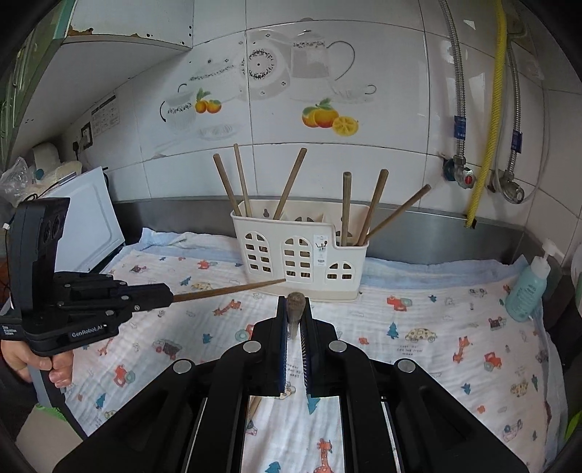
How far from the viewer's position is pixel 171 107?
378 millimetres

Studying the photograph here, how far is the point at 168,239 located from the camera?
1.684 feet

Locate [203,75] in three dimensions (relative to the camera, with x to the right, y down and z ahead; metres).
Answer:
(-0.176, -0.349, 0.329)

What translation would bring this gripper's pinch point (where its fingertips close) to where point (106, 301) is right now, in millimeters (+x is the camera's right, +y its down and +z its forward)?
(-149, 7, 1)

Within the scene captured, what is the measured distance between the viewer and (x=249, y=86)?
333mm

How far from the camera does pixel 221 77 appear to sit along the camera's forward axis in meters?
0.329

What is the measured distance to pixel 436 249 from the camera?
390mm

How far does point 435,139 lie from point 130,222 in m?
0.812

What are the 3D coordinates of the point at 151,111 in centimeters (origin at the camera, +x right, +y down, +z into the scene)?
(-33.3, -32.6, 38.8)

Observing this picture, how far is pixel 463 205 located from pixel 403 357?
1.064 feet

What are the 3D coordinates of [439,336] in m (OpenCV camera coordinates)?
(0.223, 0.133, 0.261)

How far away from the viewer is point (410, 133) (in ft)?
1.039

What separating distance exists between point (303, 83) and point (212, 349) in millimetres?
452

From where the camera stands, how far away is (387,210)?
381 millimetres

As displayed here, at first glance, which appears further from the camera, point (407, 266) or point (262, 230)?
point (407, 266)

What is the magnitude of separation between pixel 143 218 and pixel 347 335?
23.74 inches

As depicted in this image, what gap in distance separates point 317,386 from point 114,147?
2.461 feet

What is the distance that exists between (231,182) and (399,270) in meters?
0.390

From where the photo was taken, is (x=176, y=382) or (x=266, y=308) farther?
(x=266, y=308)

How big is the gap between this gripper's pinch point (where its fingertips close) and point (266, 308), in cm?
22.7

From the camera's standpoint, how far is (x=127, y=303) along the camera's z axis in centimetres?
14.3

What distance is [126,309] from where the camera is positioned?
0.140 meters

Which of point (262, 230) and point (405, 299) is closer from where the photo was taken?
point (262, 230)

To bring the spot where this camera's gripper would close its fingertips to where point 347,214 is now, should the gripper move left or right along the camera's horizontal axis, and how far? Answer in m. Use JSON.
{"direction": "right", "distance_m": 0.062}

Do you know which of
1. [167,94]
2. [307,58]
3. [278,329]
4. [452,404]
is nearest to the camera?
[452,404]

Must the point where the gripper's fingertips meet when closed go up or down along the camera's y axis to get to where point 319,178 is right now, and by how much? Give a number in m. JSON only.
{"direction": "up", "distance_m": 0.167}

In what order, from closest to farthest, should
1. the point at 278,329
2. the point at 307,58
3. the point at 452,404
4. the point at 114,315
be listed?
the point at 452,404
the point at 278,329
the point at 114,315
the point at 307,58
